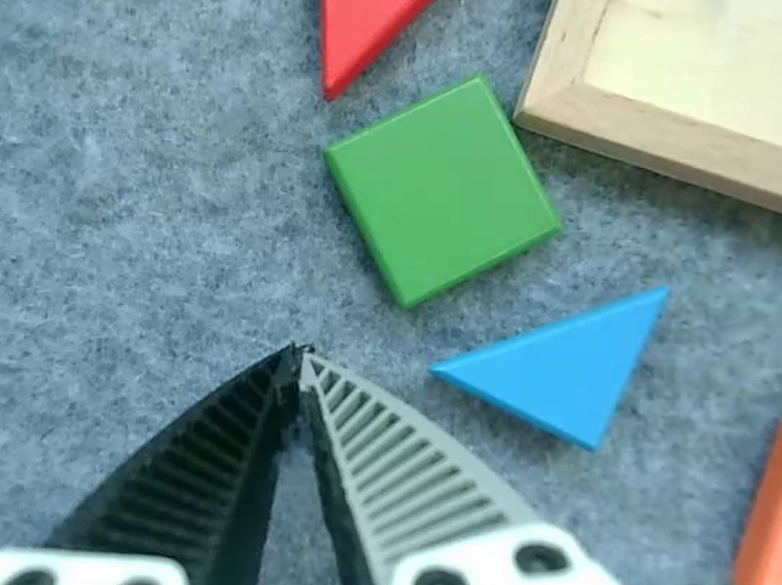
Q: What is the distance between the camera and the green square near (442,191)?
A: 4.9 inches.
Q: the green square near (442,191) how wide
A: 1.4 inches.
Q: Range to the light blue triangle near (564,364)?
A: 4.8 inches.
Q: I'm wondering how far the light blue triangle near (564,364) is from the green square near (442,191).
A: 1.6 inches.
